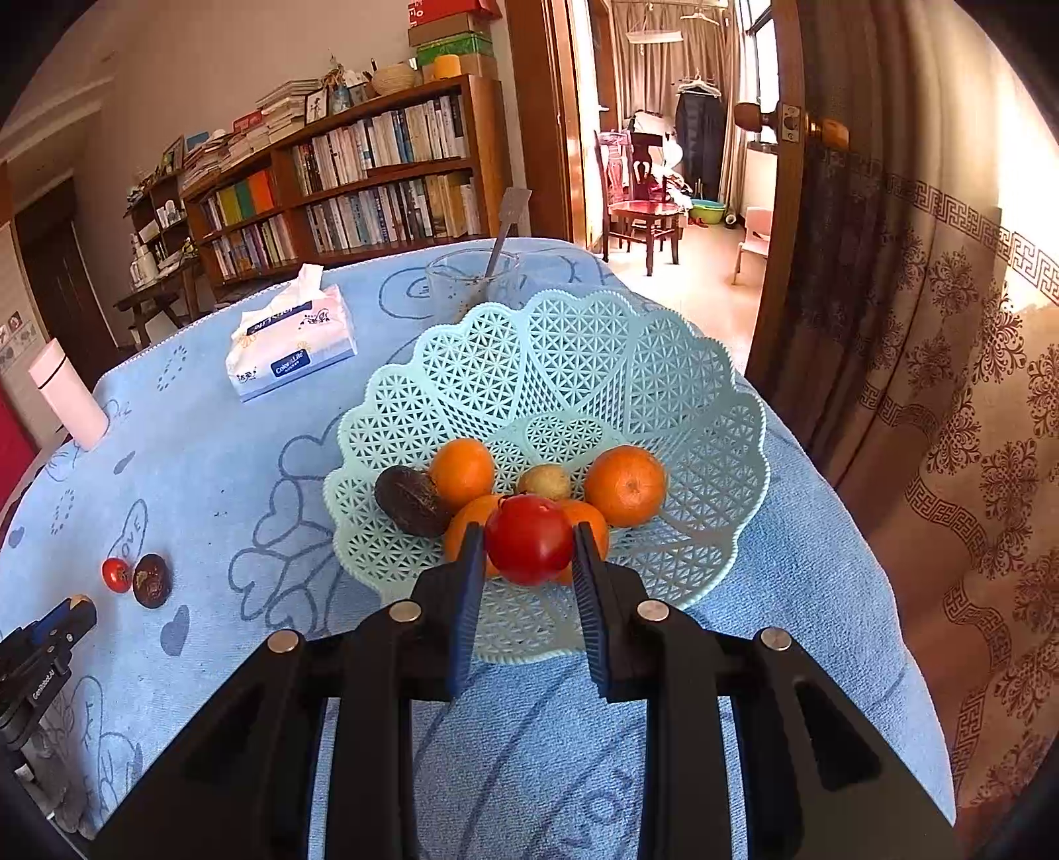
If the camera had to face the pale green basket at (695, 403) squarely, which way would it rotate, left or right?
=> Right
Suppose the dark brown fruit at (411, 499) and the red tomato at (527, 540) were aligned directly in front of the lens, one behind the other. Which would hide the other, the dark brown fruit at (411, 499) or the red tomato at (527, 540)?
=> The red tomato
